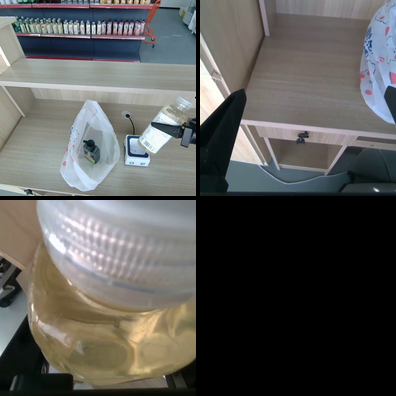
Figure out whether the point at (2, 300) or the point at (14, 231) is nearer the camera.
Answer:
point at (14, 231)
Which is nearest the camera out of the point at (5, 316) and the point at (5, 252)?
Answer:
point at (5, 252)
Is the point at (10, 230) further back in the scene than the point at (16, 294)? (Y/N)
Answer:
N
